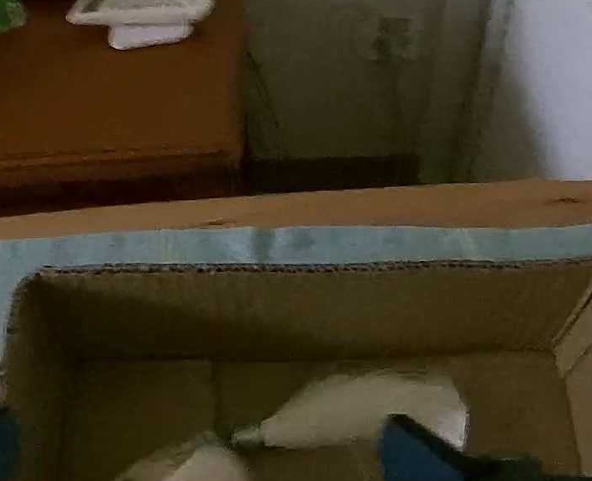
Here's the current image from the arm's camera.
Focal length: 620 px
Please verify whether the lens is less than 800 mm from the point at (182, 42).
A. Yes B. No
A. Yes

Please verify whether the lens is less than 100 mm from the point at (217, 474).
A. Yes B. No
B. No

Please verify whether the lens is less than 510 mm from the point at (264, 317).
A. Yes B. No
A. Yes

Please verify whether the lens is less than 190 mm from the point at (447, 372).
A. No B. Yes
A. No

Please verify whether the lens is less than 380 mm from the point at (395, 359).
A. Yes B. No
A. Yes

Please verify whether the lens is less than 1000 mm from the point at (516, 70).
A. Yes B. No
A. Yes

